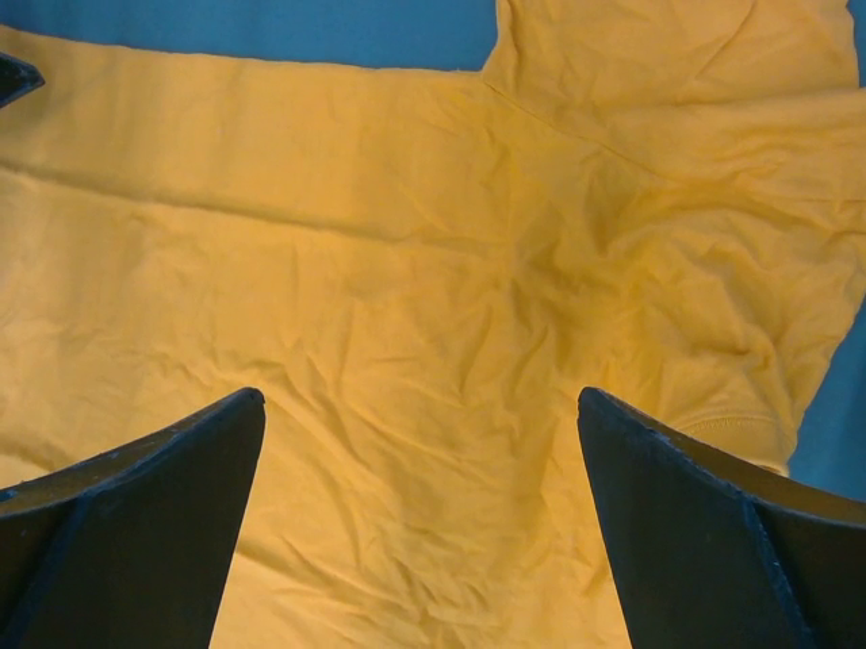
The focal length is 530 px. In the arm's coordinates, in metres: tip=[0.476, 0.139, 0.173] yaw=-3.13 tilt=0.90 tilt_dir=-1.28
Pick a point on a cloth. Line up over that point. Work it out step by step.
Cloth: pixel (416, 253)
Where the gripper would land: (510, 361)
Offset right in the picture ~ -0.054 m
Offset up in the picture ~ 0.061 m
Picture right, in the arm's axes = (cos(yaw), sin(yaw)) = (cos(-3.13), sin(-3.13)) = (-1.000, -0.012)
Picture up, in the arm's axes = (-sin(yaw), cos(yaw)) = (0.012, -1.000)
Move = offset right * picture right + offset up * picture up = -0.054 * (-1.000, -0.012) + 0.061 * (0.012, -1.000) = (0.055, -0.060) m
New position = tip + move = (0.476, 0.139) + (0.055, -0.060) = (0.531, 0.079) m
Length of the move = sqrt(0.055**2 + (-0.060)**2) = 0.081 m
Lined up before the move (within 0.02 m)? 0.081 >= 0.02, so no
